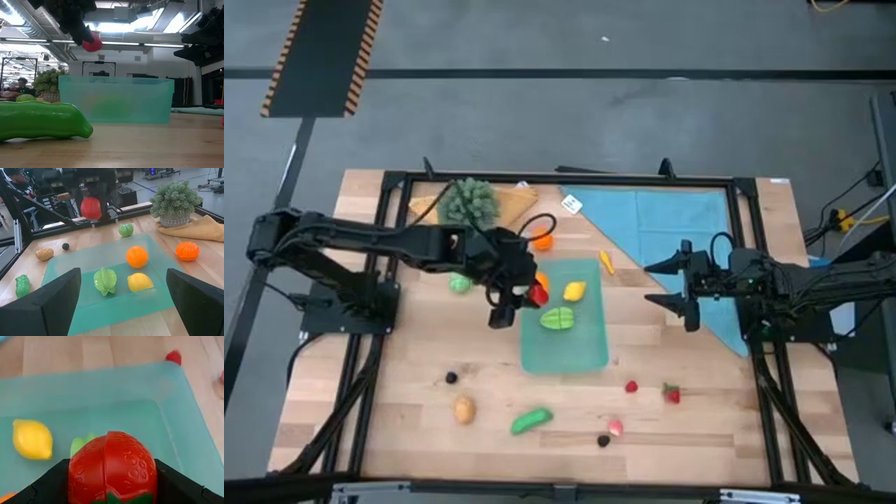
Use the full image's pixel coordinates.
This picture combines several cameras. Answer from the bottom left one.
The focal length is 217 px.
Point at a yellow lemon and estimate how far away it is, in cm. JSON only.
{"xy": [33, 439], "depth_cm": 24.0}
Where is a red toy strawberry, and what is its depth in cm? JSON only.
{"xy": [112, 476], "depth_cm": 8.3}
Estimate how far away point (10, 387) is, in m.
0.25
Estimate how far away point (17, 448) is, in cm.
24.2
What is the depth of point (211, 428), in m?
0.30
